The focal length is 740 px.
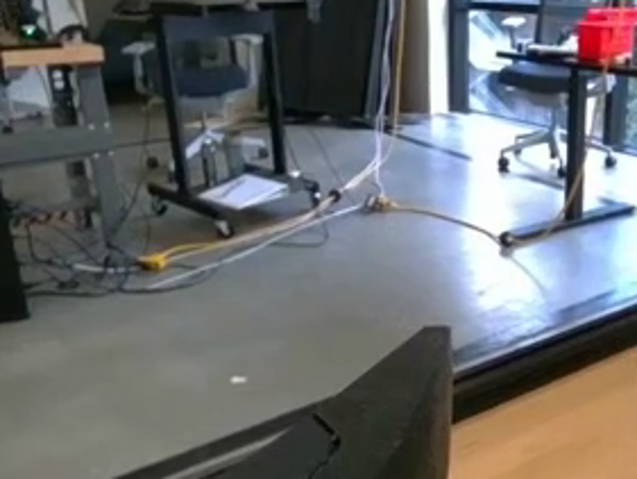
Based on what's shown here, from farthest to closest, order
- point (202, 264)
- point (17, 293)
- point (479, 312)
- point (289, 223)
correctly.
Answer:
point (289, 223), point (202, 264), point (17, 293), point (479, 312)

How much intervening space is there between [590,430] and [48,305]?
2.546m

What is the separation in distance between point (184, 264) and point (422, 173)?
1.450m

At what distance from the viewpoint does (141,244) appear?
314.7cm

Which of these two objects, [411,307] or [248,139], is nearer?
[411,307]

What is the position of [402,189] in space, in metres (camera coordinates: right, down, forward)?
(0.422, -0.246, 3.626)

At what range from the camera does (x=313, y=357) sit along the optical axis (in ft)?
7.249

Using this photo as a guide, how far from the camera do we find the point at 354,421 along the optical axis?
0.075 metres

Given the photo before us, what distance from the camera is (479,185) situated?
362.4 cm

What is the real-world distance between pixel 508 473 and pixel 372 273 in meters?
2.359

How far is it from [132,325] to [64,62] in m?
0.893

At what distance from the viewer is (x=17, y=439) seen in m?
1.987

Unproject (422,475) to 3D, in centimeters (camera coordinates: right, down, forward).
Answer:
(1.2, 2.6, 8.0)

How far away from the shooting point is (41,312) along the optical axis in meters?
2.684

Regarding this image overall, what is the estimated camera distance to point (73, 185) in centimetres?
302.1

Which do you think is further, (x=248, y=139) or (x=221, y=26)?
(x=248, y=139)

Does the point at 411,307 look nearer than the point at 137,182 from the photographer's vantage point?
Yes

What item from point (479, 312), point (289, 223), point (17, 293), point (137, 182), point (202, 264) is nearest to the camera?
point (479, 312)

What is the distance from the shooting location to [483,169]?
388.5 cm

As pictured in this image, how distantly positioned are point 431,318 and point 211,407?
737 millimetres

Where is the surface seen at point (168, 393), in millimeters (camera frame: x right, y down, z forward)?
(-385, 415, 2110)

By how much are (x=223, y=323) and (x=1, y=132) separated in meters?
1.101

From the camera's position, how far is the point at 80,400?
212.6cm
